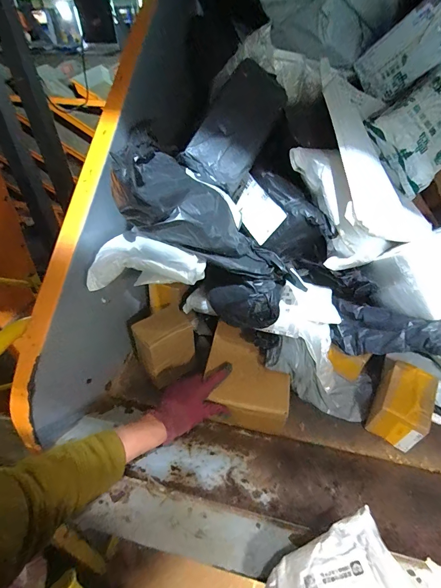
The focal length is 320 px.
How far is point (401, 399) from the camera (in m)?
0.58
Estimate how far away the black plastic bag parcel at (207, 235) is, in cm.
53.4
